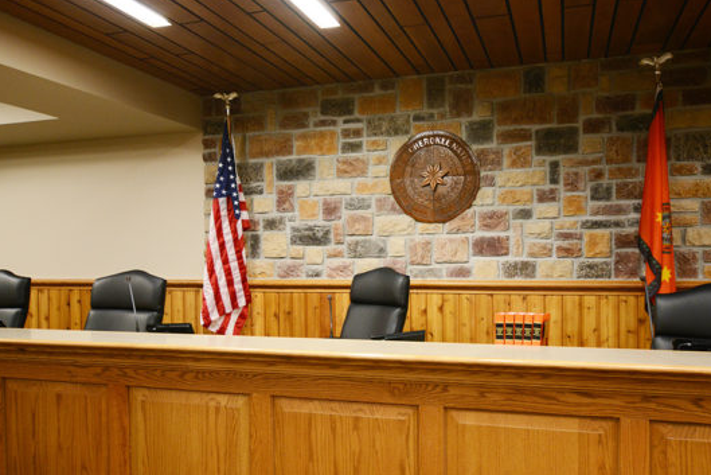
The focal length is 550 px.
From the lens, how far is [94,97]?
3.81 metres

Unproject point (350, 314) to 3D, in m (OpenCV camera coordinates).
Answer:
(-0.03, 0.45, 3.18)

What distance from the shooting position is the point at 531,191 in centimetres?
372

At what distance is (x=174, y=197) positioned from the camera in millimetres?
4745

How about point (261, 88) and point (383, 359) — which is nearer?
point (383, 359)

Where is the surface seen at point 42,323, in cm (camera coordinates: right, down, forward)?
(-281, 79, 514)

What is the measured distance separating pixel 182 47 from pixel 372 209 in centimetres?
165

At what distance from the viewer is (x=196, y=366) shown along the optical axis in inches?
65.3

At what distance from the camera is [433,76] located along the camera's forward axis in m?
3.98

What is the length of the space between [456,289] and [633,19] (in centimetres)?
198

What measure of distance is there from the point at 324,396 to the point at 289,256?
2852 millimetres

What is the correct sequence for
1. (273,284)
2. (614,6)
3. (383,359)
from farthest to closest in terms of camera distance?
(273,284) > (614,6) > (383,359)

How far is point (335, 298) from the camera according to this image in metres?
4.14

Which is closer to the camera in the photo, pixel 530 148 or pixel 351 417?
pixel 351 417

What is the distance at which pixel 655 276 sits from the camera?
3218 mm

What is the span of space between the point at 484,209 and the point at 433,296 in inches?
28.5

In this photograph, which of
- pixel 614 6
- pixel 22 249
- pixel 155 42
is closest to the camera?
pixel 614 6

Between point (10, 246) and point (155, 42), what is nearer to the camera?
point (155, 42)

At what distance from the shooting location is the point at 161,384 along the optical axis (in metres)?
1.71

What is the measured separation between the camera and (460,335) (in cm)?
382

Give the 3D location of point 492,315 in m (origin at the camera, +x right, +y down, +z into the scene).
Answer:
(0.96, 0.55, 3.73)

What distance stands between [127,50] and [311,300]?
208 cm

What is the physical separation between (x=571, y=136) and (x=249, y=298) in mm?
2615
